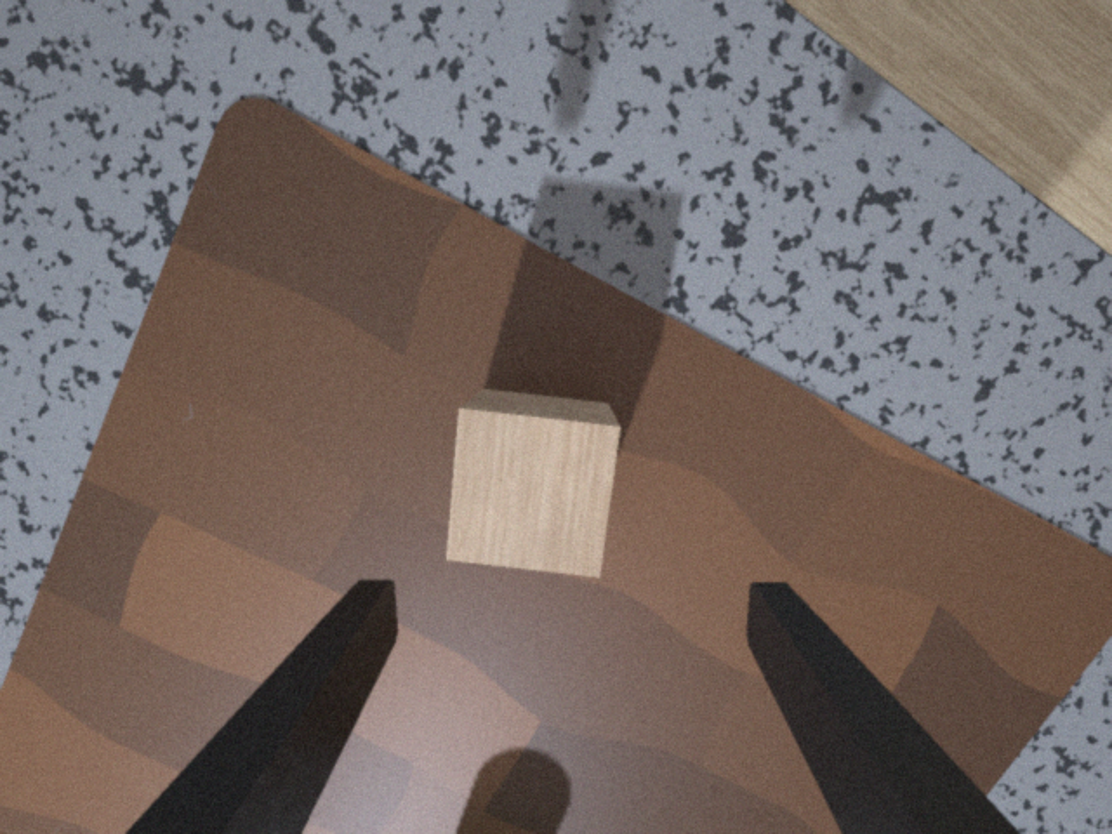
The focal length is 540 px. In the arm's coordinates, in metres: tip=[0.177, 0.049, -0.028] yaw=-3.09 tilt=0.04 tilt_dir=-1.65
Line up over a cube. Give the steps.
Cube: at (532, 482)
Going straight down, the gripper lands at: (569, 540)
Gap right in the image ≈ -0.010 m
Gap up in the image ≈ 0.018 m
Image right, in the arm's axes = (cos(yaw), sin(yaw)) = (cos(-3.09), sin(-3.09)) = (-0.999, -0.052)
Image up, in the arm's axes = (-sin(yaw), cos(yaw)) = (0.052, -0.999)
Move = gap right · image right + gap up · image up = -0.010 · (-0.999, -0.052) + 0.018 · (0.052, -0.999) = (0.011, -0.017) m
New position = tip + move = (0.177, 0.049) + (0.011, -0.017) = (0.188, 0.032) m
Length of the move = √(0.011² + (-0.017)²) = 0.02025 m
Lined up to begin with (within 0.02 m)? 0.02025 ≥ 0.02, so no
